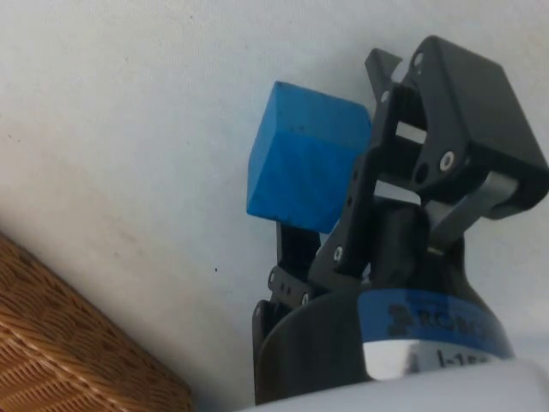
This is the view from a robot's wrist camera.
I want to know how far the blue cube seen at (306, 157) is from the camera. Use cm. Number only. 22.8
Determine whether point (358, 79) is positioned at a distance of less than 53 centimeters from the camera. yes
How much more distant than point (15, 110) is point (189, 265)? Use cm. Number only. 6.9
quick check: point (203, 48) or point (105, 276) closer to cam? point (203, 48)
